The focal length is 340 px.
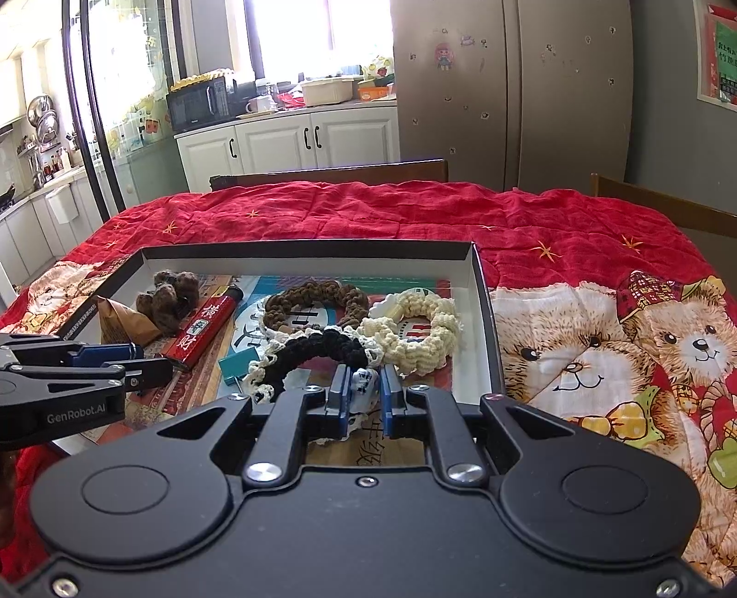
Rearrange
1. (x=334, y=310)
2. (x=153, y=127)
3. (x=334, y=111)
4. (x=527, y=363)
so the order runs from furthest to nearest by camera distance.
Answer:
(x=153, y=127) > (x=334, y=111) > (x=334, y=310) > (x=527, y=363)

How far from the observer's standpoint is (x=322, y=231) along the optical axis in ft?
1.189

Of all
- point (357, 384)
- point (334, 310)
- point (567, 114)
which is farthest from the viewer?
point (567, 114)

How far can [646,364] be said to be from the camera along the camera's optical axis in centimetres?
17.3

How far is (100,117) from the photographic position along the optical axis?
1.211 meters

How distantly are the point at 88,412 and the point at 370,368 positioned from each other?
0.427 feet

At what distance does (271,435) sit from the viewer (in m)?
0.068

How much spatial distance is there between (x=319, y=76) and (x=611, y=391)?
2043mm

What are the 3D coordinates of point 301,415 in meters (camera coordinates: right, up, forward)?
(-0.016, -0.031, 0.080)

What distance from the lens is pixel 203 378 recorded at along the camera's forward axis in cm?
20.2

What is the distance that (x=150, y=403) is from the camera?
0.605 feet

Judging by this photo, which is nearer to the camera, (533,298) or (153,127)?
(533,298)

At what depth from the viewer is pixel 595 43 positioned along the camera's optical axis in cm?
76.6

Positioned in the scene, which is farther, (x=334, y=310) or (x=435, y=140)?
(x=435, y=140)

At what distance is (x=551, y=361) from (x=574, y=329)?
0.125 ft

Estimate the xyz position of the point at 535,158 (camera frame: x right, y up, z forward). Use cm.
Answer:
(62.1, 48.0, 108.1)

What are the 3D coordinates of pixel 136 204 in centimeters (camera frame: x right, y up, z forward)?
(-139.5, 51.8, 169.9)

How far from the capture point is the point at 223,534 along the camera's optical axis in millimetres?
39

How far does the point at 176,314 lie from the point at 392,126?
1484 mm

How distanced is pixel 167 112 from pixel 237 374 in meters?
2.267

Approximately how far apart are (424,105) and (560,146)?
522 mm

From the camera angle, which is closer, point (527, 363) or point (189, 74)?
point (527, 363)

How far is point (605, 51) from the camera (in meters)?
0.768
